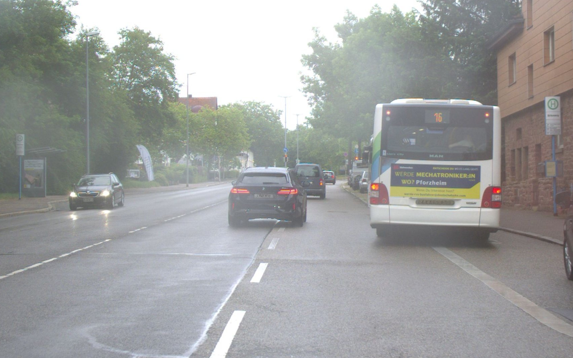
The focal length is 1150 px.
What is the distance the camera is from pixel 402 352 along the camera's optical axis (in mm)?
9479

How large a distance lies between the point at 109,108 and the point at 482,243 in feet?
196

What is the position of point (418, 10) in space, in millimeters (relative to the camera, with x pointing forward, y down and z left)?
(52452, -7635, -6012)

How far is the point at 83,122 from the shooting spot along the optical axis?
259ft

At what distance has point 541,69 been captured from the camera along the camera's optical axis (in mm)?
39018

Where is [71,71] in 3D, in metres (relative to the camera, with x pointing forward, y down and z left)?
(76.51, -7.15, 14.36)

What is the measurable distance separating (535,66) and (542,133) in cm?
233

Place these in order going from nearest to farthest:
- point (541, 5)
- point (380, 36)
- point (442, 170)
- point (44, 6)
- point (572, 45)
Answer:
point (442, 170), point (572, 45), point (541, 5), point (380, 36), point (44, 6)

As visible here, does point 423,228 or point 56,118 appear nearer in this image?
point 423,228

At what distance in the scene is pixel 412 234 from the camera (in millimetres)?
22052

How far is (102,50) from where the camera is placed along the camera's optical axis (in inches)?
3119

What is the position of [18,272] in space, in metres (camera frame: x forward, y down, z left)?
(15.98, 1.29, 3.74)

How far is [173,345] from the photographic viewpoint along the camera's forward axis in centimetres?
968

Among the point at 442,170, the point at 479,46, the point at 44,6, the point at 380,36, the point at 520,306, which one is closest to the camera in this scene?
the point at 520,306

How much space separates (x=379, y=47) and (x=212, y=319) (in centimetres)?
4064

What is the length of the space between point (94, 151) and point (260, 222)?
51.2m

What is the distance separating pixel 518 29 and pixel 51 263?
1083 inches

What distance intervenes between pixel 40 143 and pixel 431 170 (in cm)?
5266

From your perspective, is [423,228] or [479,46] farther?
[479,46]

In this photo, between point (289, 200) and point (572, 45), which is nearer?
point (289, 200)

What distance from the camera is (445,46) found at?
47.1 metres

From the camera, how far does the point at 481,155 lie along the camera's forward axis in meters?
21.8

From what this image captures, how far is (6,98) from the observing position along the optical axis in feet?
175
